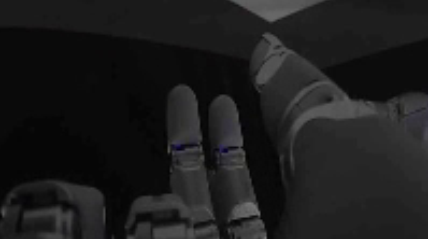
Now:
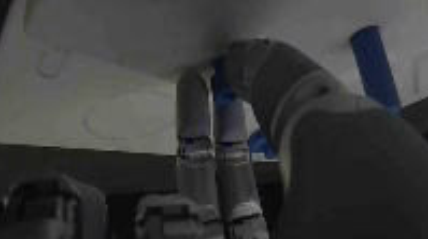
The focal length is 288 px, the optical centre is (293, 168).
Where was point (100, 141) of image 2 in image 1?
out of view
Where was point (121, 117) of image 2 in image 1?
out of view
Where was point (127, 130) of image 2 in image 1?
out of view
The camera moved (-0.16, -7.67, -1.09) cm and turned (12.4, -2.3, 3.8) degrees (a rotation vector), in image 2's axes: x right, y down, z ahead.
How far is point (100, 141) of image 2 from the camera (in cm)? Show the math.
Match in image 1: out of view, so can't triangulate
Depth by eye ≈ 17.7 cm
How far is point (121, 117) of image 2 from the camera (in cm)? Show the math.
Match in image 1: out of view, so can't triangulate
Depth by eye ≈ 16.0 cm
